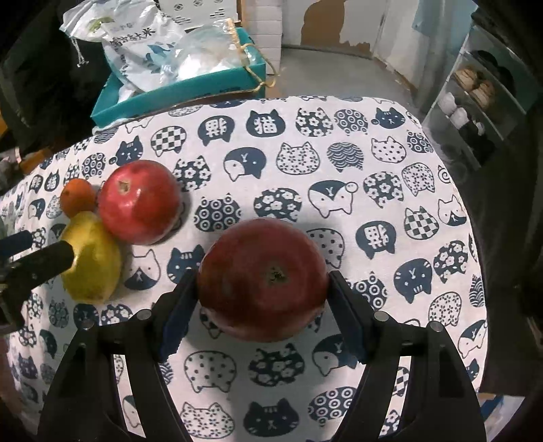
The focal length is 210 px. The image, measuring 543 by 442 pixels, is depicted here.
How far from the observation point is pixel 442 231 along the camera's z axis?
0.14m

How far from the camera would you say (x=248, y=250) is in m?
0.09

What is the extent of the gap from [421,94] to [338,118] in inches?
46.40

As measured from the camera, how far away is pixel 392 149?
0.19m

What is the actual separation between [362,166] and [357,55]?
1625mm

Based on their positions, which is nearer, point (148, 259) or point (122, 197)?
point (122, 197)

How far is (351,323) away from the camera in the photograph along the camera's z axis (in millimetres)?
75

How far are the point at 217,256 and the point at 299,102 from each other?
0.628 ft

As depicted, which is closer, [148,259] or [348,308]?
[348,308]

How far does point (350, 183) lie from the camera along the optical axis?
18.4cm

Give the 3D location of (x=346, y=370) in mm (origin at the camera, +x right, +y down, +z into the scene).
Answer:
(65, 116, 121)

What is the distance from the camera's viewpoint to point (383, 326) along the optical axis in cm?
6.4

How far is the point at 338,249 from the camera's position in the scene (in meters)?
0.16

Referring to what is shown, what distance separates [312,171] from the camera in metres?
0.19

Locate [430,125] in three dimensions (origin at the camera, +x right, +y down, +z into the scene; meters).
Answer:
(0.826, -0.462, 0.704)

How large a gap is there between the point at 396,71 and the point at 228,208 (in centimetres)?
164.2

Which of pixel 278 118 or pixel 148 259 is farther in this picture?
pixel 278 118

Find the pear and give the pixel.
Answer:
(91, 258)
